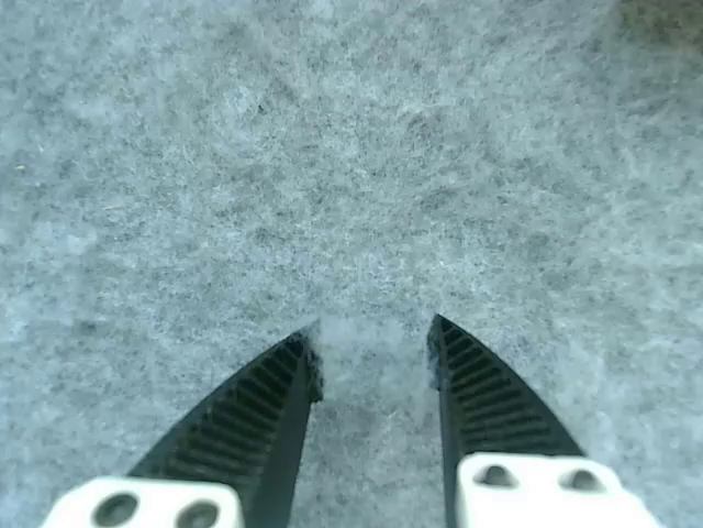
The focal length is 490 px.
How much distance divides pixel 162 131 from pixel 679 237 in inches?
5.48

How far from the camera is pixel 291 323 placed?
0.133 m

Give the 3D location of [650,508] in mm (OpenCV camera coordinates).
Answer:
(76, 62, 125)

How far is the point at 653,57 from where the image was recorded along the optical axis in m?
0.130

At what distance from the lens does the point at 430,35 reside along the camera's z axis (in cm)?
13.3

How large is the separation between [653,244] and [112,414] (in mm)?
149

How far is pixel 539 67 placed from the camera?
0.431 feet

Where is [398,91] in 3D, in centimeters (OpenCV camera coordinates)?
(1.3, -4.6, 13.3)

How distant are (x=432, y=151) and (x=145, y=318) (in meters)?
0.089

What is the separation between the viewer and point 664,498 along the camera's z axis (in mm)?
125

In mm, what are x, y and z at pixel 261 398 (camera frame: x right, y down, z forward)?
(-18, 27, 101)

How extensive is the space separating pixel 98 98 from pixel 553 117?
12.3 cm

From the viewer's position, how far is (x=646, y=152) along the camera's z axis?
0.129 metres

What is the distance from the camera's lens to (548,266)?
129 mm

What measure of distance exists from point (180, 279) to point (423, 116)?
0.079 meters

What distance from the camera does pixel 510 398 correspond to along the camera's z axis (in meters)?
0.101

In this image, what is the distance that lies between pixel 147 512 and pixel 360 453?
2.77 inches

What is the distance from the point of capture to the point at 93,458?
134mm
